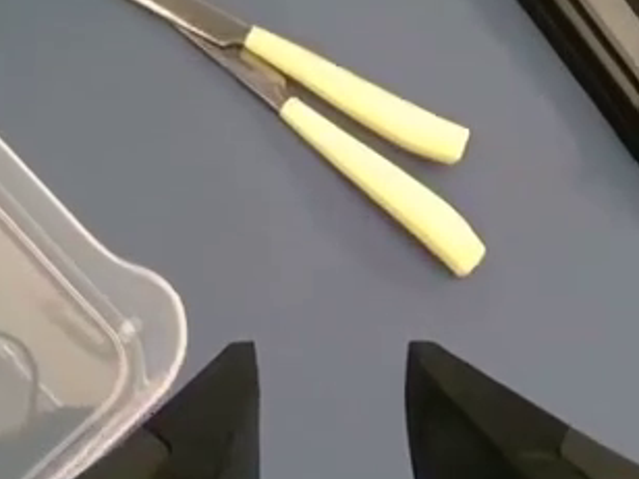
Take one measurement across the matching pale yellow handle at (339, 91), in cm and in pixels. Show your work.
Real size ≈ 11.0 cm
Opposite edges: (243, 43), (462, 152)
Size in the image = sqrt((462 - 243)^2 + (152 - 43)^2) = 245 px
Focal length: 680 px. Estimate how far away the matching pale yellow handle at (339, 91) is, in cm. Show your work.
Distance = focal length * real size / size in the image = 680 * 11.0 / 245 = 30.5 cm
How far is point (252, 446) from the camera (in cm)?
9.0
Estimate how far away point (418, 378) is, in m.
0.097
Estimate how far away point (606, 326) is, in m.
0.313
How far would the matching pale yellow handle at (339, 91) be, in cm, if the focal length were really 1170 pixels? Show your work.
Distance = focal length * real size / size in the image = 1170 * 11.0 / 245 = 52.5 cm
